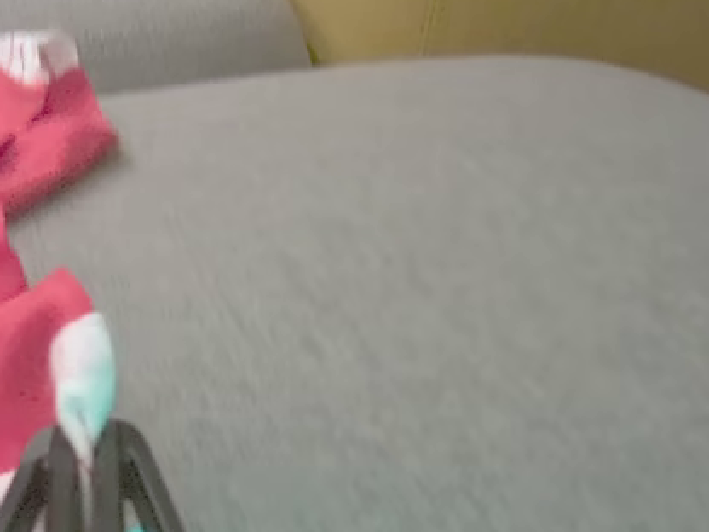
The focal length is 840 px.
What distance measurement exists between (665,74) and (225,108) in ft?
1.09

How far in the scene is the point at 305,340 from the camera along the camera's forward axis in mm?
207

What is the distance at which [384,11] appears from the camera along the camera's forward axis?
530 mm

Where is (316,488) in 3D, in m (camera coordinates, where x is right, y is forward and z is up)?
(-0.007, 0.169, -0.044)

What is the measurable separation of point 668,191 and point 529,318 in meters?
0.09

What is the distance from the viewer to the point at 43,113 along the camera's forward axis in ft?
0.88

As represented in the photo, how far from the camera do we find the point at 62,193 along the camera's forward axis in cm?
25.2

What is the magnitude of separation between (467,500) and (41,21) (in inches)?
15.40

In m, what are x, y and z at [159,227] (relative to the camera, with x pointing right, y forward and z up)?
(-0.054, 0.241, 0.012)

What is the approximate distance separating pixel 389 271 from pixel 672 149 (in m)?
0.14

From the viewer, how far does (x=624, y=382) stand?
0.21 meters

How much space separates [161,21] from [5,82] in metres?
0.24

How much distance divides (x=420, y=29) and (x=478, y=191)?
0.26 m

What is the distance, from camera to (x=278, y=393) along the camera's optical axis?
7.47 inches

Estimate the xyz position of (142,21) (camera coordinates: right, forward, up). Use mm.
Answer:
(-118, 488, 140)

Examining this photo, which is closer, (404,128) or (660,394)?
(660,394)

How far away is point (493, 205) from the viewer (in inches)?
10.86

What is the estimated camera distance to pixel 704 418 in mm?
208

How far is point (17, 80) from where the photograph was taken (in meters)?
0.27
